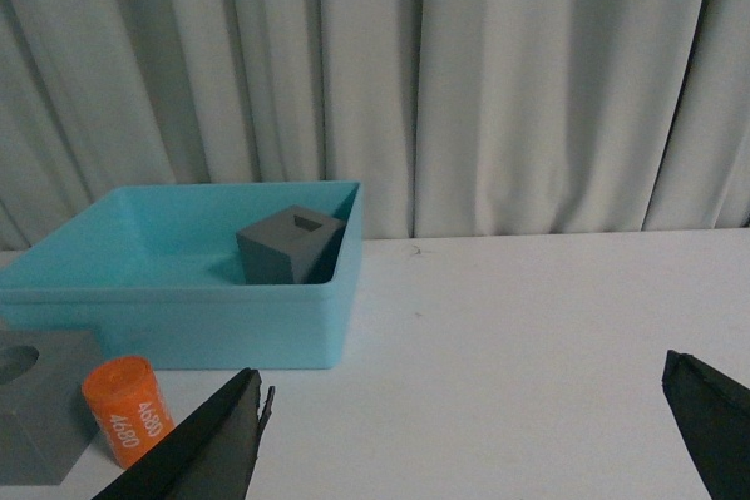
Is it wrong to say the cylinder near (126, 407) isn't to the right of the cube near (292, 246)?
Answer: No.
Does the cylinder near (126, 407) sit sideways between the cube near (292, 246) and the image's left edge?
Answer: Yes.
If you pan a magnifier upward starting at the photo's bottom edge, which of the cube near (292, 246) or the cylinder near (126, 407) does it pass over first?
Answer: The cylinder.
